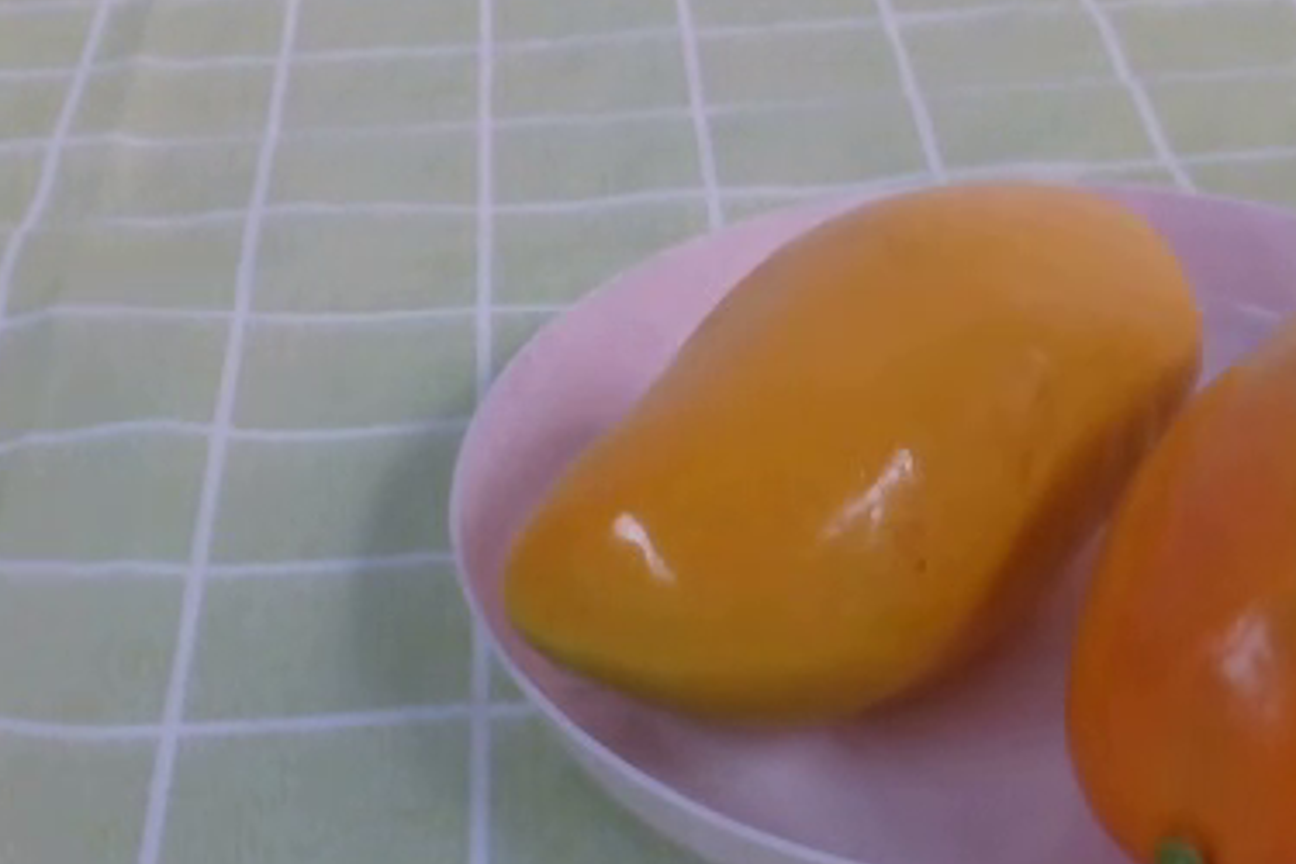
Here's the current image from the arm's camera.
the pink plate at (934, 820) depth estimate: 29 centimeters
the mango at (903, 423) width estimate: 6 centimeters
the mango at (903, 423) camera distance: 28 centimeters
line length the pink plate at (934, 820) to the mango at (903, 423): 6 centimeters
